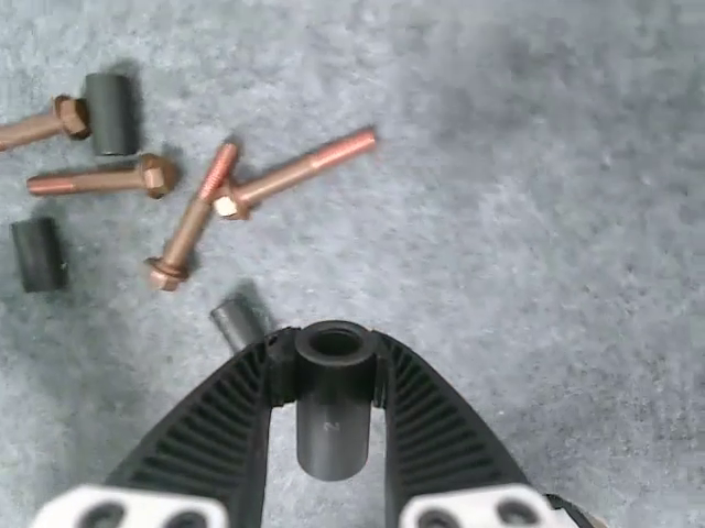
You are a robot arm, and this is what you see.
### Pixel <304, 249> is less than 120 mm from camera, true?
No

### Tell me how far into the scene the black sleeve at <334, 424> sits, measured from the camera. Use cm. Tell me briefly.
The black sleeve at <334, 424> has a depth from the camera of 12.1 cm.

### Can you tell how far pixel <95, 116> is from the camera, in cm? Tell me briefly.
In this image, the depth of pixel <95, 116> is roughly 21.8 cm.

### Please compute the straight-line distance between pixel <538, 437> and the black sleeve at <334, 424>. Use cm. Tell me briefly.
The Euclidean distance from pixel <538, 437> to the black sleeve at <334, 424> measures 15.6 cm.

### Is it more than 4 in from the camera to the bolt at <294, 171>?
Yes

